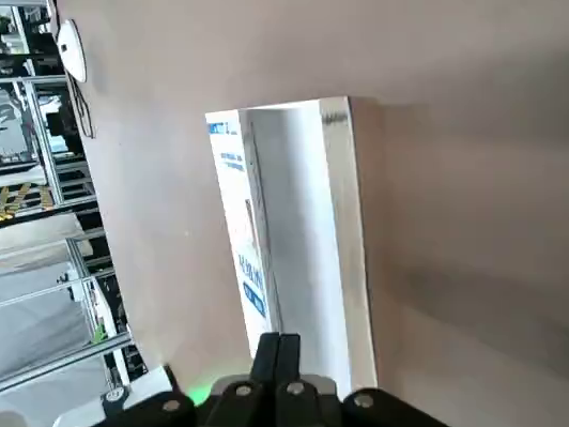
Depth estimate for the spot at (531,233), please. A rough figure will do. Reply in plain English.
Seen from the camera, the spot at (531,233) lies at a depth of 16 cm.
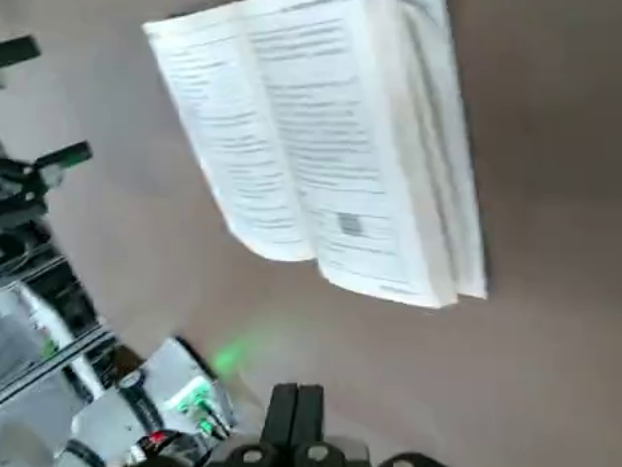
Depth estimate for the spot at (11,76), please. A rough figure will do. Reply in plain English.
Seen from the camera, the spot at (11,76) lies at a depth of 100 cm.
